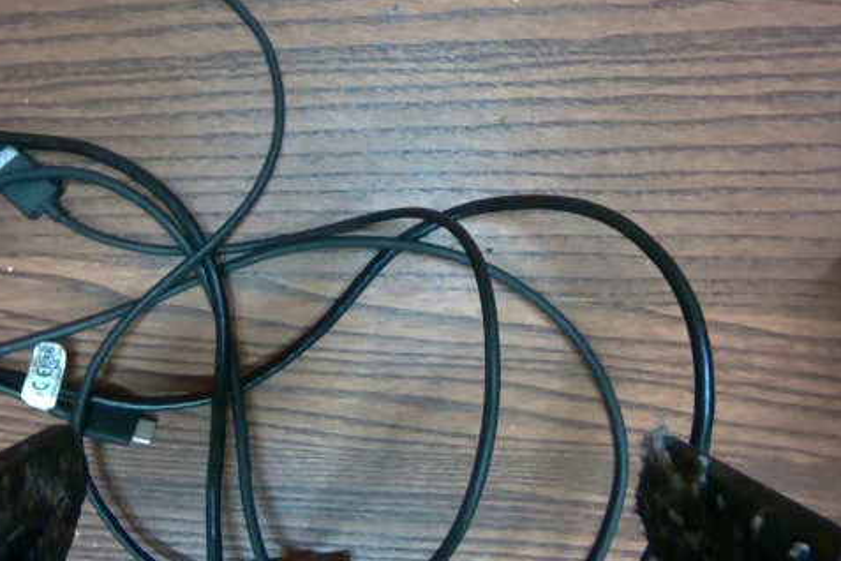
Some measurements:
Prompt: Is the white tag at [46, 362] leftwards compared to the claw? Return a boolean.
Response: true

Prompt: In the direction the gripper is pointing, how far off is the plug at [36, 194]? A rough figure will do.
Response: 11 centimeters

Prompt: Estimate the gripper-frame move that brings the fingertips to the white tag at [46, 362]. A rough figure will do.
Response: 11 centimeters left / 4 centimeters down / 8 centimeters forward

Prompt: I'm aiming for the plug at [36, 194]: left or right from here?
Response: left

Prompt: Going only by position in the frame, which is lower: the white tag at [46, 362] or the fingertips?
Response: the fingertips

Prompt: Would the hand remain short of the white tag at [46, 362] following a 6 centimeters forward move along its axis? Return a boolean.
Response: true

